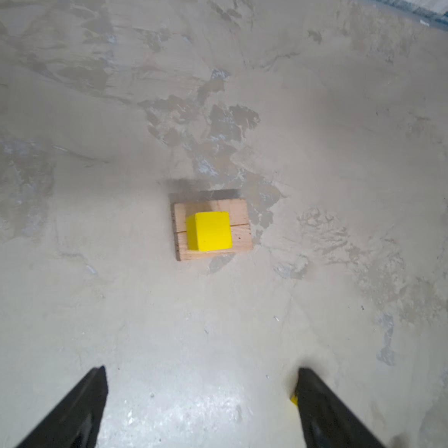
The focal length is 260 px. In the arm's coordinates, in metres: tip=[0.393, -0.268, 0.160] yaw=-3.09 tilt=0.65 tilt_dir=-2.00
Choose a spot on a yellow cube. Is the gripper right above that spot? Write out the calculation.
Yellow cube: pixel (207, 225)
Going straight down, the gripper lands at: (146, 290)
Gap right in the picture: about 0.043 m
Gap up in the picture: about 0.053 m
Picture right, in the arm's axes = (cos(yaw), sin(yaw)) = (cos(-3.09), sin(-3.09)) = (-0.999, -0.052)
Picture up, in the arm's axes = (-sin(yaw), cos(yaw)) = (0.052, -0.999)
Move = gap right * picture right + gap up * picture up = 0.043 * (-0.999, -0.052) + 0.053 * (0.052, -0.999) = (-0.040, -0.055) m
New position = tip + move = (0.393, -0.268) + (-0.040, -0.055) = (0.353, -0.323) m
Distance to move = sqrt((-0.040)^2 + (-0.055)^2) = 0.068 m
Lined up (within 0.02 m)? 0.068 >= 0.02, so no
